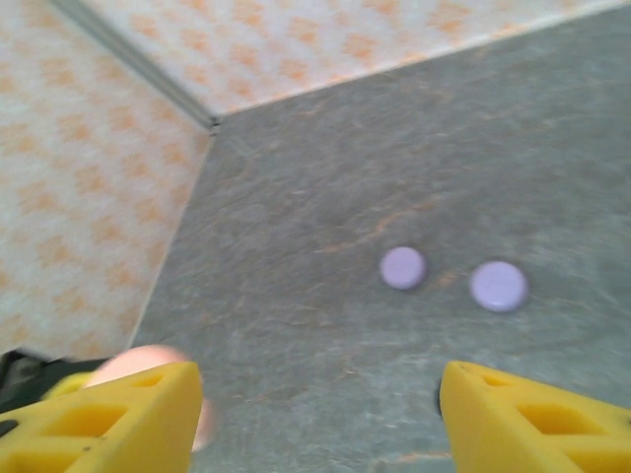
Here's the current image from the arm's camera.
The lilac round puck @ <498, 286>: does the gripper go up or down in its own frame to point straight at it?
down
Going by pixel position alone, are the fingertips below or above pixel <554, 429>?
above
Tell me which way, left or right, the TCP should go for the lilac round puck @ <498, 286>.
right
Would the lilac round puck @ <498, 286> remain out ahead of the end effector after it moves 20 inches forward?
no
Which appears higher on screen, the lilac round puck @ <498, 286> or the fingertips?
the lilac round puck @ <498, 286>
